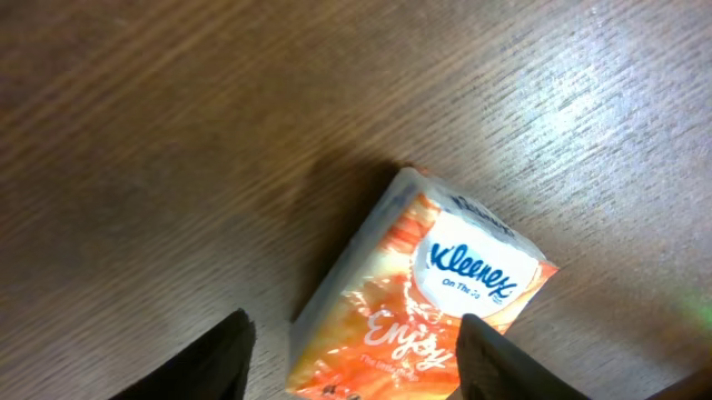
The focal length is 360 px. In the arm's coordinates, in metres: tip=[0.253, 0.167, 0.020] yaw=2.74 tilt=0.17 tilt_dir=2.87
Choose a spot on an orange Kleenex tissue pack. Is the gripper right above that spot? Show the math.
Orange Kleenex tissue pack: at (428, 295)
Where the gripper would land: (348, 316)
Gap right in the picture: about 0.023 m
Gap up in the picture: about 0.005 m
Picture right, in the arm's axes = (cos(yaw), sin(yaw)) = (cos(2.74), sin(2.74)) = (-0.920, 0.391)
Picture up, in the arm's axes = (-sin(yaw), cos(yaw)) = (-0.391, -0.920)
Move = gap right * picture right + gap up * picture up = 0.023 * (-0.920, 0.391) + 0.005 * (-0.391, -0.920) = (-0.023, 0.004) m
Target = tip + move = (0.253, 0.167) + (-0.023, 0.004) = (0.230, 0.171) m
Length of the move = sqrt((-0.023)^2 + 0.004^2) = 0.023 m
Lined up (within 0.02 m)? 0.023 >= 0.02, so no
